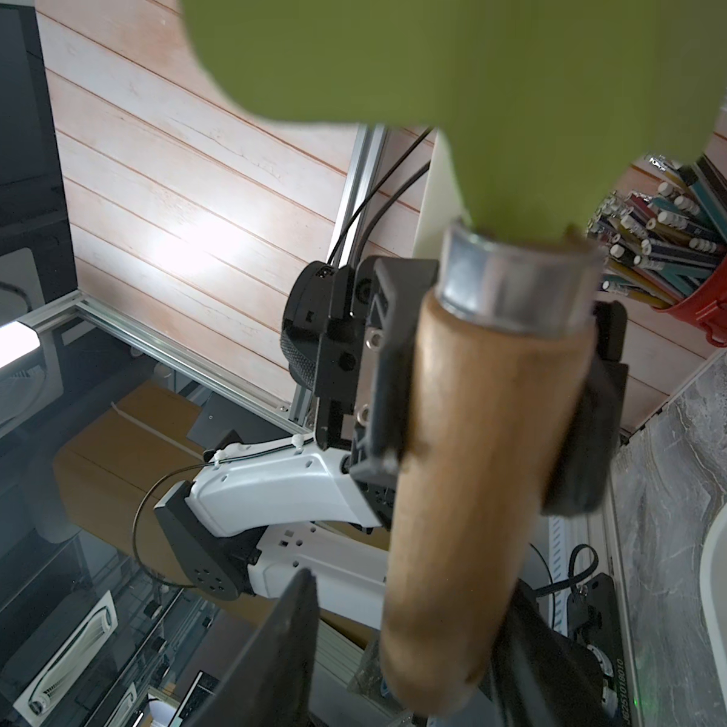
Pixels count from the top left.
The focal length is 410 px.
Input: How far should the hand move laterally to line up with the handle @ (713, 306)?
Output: 0.211 m to the right, roughly.
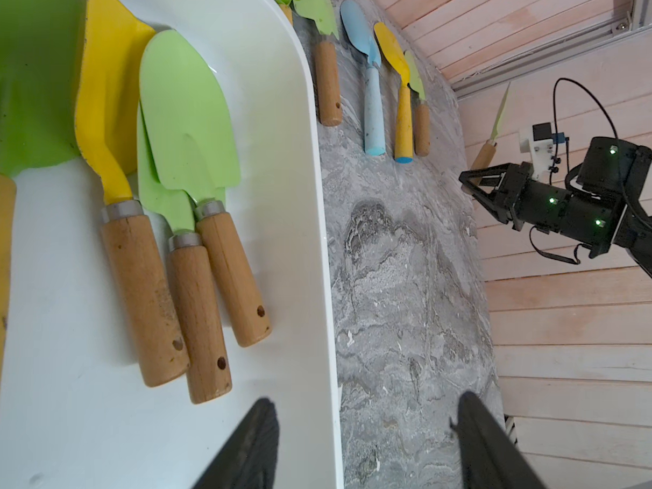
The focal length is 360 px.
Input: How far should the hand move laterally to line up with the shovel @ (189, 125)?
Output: 0.110 m to the left, roughly.
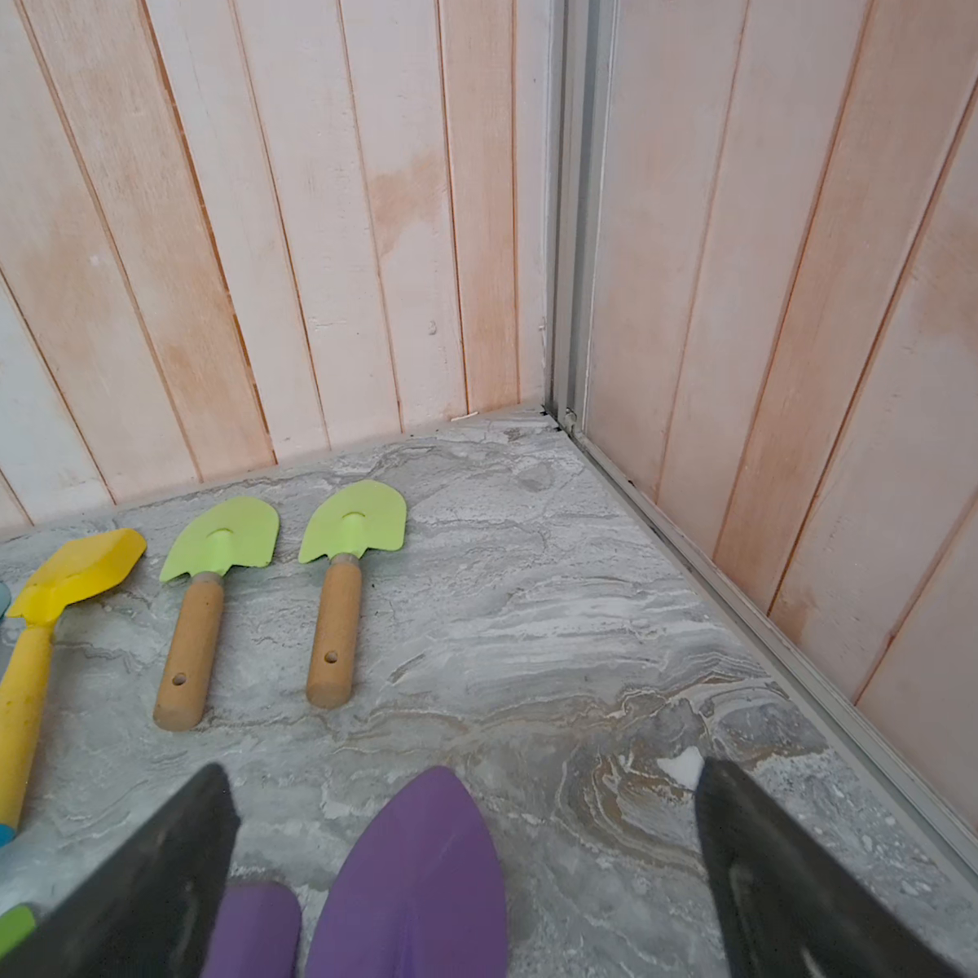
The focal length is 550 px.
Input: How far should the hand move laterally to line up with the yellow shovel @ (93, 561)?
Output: 0.245 m to the left, roughly.
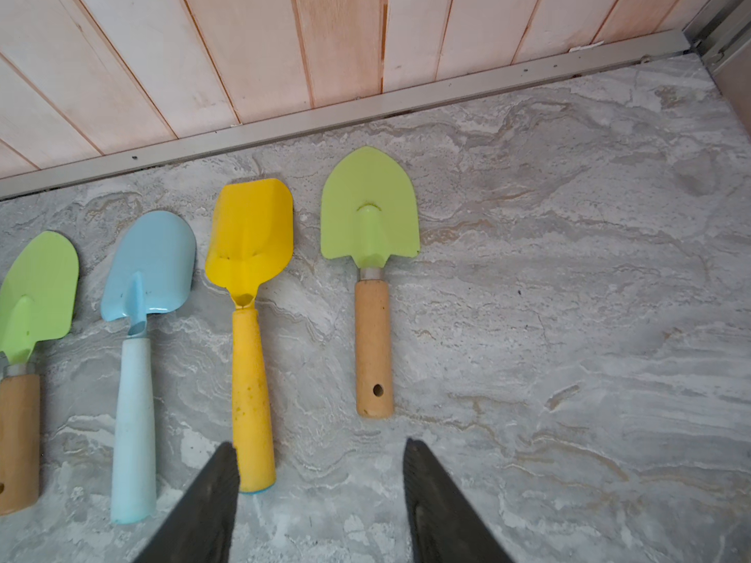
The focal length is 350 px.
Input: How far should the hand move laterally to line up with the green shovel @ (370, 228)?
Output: 0.030 m to the right, roughly.
